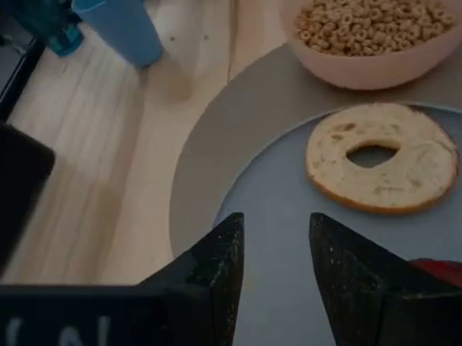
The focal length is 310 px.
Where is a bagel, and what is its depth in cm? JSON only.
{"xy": [399, 186], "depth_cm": 22.6}
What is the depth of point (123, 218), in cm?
32.3
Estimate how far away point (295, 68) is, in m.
0.348
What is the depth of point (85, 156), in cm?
39.3
